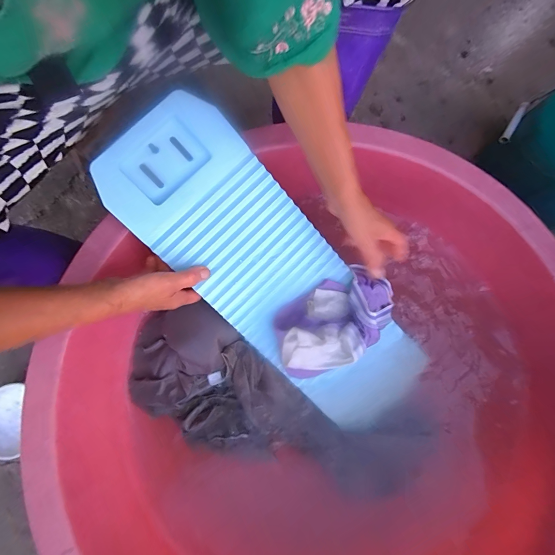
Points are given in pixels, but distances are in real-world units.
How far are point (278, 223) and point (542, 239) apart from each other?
0.35 metres

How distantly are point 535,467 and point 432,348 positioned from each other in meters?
0.19

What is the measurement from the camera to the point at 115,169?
352mm

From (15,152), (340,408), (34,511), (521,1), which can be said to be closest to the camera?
(15,152)

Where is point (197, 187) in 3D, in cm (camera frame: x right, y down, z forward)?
(-10.5, -11.8, 38.6)

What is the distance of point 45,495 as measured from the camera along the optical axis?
0.32 m

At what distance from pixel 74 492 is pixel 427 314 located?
524 mm

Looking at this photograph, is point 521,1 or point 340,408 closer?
point 340,408

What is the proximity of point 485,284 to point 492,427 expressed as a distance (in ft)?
0.71

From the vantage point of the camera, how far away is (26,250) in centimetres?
37.6

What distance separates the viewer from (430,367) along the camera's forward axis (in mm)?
458

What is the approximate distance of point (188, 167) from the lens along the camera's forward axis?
14.90 inches

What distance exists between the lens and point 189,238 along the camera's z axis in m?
0.39

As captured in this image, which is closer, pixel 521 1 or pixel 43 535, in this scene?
pixel 43 535

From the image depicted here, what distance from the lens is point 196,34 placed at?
1.072ft

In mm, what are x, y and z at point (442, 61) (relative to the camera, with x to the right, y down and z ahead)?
(360, -474, 649)

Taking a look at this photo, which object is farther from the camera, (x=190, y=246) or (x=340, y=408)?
(x=340, y=408)

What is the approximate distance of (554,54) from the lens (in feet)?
2.29

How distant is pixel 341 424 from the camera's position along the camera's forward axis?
448 millimetres

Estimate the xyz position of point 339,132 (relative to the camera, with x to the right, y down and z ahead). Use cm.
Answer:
(6.7, -15.7, 32.0)

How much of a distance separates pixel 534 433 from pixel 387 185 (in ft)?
1.39

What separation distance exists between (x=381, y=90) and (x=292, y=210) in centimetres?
44.5

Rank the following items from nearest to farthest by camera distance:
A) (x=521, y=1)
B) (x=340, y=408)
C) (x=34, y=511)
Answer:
(x=34, y=511)
(x=340, y=408)
(x=521, y=1)
